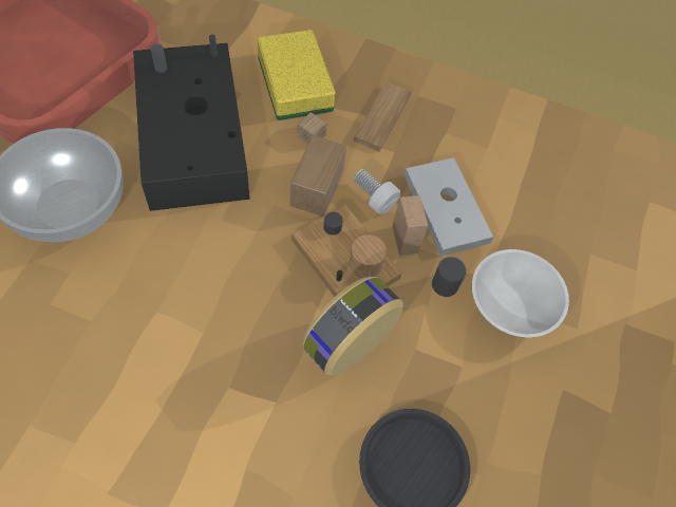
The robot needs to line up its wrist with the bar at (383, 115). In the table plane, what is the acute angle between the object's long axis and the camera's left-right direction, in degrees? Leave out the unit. 65
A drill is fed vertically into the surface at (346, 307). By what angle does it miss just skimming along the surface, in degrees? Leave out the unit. 78
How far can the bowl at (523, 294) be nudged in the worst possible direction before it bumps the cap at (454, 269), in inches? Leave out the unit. 0.3
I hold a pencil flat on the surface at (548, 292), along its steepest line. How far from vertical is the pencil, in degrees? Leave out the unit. 41
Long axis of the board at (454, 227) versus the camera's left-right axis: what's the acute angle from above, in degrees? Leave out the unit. 72
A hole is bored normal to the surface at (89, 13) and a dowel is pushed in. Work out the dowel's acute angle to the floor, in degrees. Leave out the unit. 90
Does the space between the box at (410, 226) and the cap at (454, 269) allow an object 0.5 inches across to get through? Yes.
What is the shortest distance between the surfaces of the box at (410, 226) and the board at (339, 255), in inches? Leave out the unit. 0.6
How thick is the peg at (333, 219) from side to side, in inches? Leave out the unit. 0.7
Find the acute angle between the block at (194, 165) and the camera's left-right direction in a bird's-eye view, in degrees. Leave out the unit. 79
